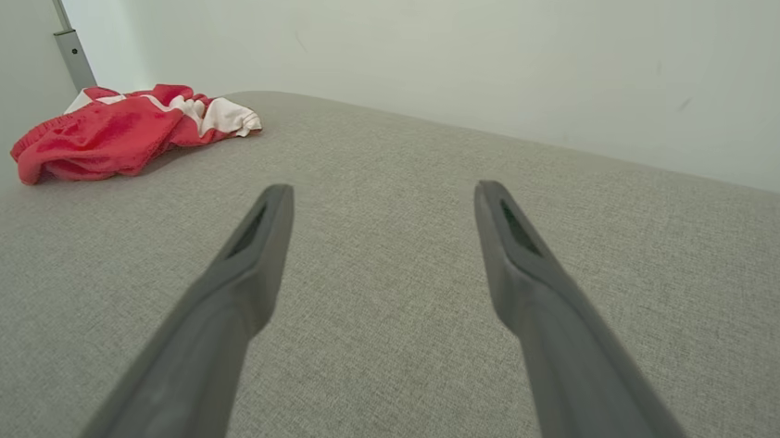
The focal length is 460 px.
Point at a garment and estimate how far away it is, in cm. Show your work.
Pixel: (117, 129)
Edge pixels: (20, 138), (259, 121)
Apparent span = √((259 - 20)² + (138 - 121)²) = 240 px
Actual span ≈ 21.5 cm
Distance = focal length · actual span / apparent span = 460 · 21.5 / 240 = 41.2 cm
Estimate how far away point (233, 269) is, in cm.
8.7
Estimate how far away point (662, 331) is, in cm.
21.8
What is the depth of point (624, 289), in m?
0.243
